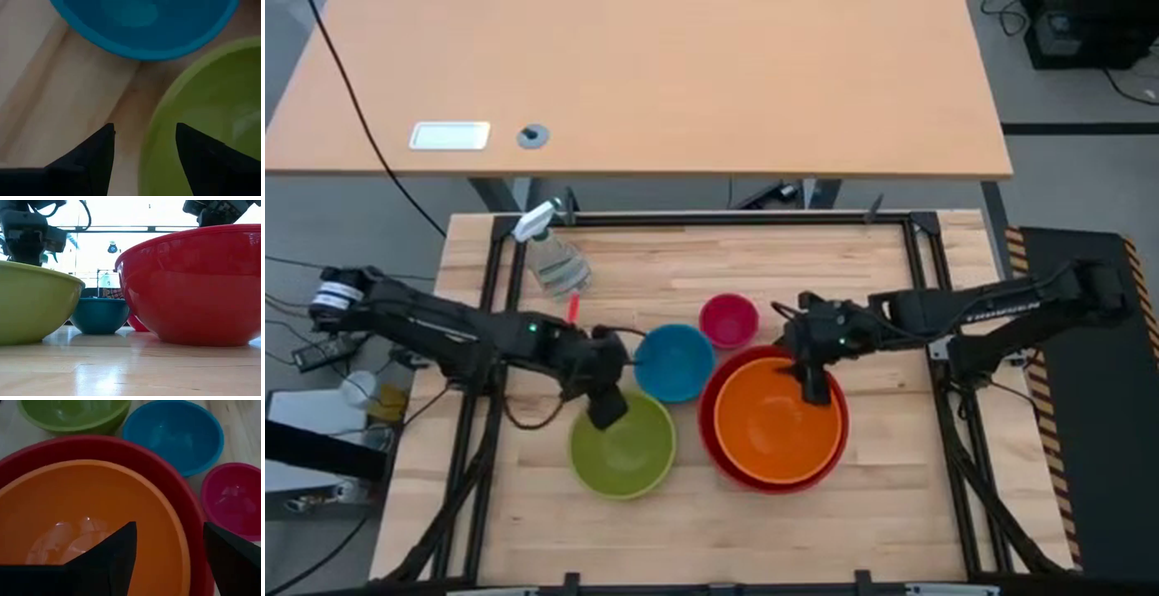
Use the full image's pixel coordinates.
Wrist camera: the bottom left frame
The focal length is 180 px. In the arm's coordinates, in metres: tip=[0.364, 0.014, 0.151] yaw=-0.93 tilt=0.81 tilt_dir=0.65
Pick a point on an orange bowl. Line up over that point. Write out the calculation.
Orange bowl: pixel (80, 509)
Spot straight below the gripper: (159, 560)
Gap right in the picture ≈ -0.106 m
Gap up in the picture ≈ 0.058 m
Picture right, in the arm's axes = (cos(yaw), sin(yaw)) = (cos(-0.93), sin(-0.93)) = (0.598, -0.802)
Picture up, in the arm's axes = (-sin(yaw), cos(yaw)) = (0.802, 0.598)
Move = gap right × picture right + gap up × picture up = -0.106 × (0.598, -0.802) + 0.058 × (0.802, 0.598) = (-0.017, 0.120) m
New position = tip + move = (0.364, 0.014) + (-0.017, 0.120) = (0.347, 0.134) m
Length of the move = √((-0.017)² + 0.120²) = 0.121 m
Already lined up (within 0.02 m)? 0.121 ≥ 0.02, so no
